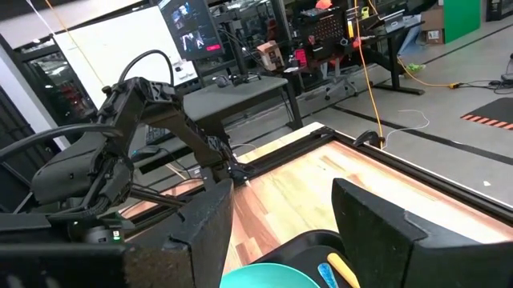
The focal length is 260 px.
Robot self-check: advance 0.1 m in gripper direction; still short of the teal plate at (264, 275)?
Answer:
Yes.
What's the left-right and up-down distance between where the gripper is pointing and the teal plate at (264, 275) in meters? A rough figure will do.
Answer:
Left 0.00 m, down 0.30 m.
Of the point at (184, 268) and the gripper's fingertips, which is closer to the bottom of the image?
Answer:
The point at (184, 268).
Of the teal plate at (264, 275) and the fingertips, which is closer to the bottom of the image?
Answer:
The teal plate at (264, 275).
